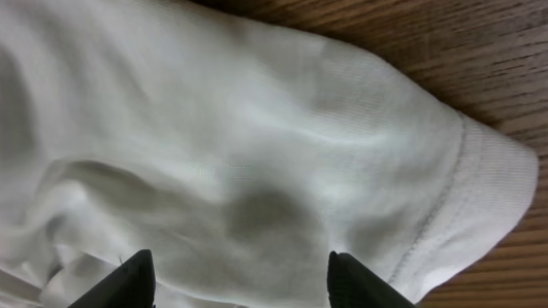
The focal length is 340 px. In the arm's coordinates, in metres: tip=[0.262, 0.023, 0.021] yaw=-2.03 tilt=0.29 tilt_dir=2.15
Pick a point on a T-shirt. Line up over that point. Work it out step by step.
T-shirt: at (230, 136)
Spot straight below the gripper: (259, 204)
Gap right in the picture ≈ -0.010 m
Gap up in the picture ≈ 0.026 m
Picture right, in the arm's axes = (cos(yaw), sin(yaw)) = (cos(-2.03), sin(-2.03)) = (-0.443, -0.896)
Picture up, in the arm's axes = (-sin(yaw), cos(yaw)) = (0.896, -0.443)
Move = gap right × picture right + gap up × picture up = -0.010 × (-0.443, -0.896) + 0.026 × (0.896, -0.443) = (0.028, -0.003) m
Goal = tip + move = (0.262, 0.023) + (0.028, -0.003) = (0.290, 0.020) m
Distance to move = √(0.028² + (-0.003)²) = 0.028 m
Lined up before the move (within 0.02 m)? 0.028 ≥ 0.02, so no
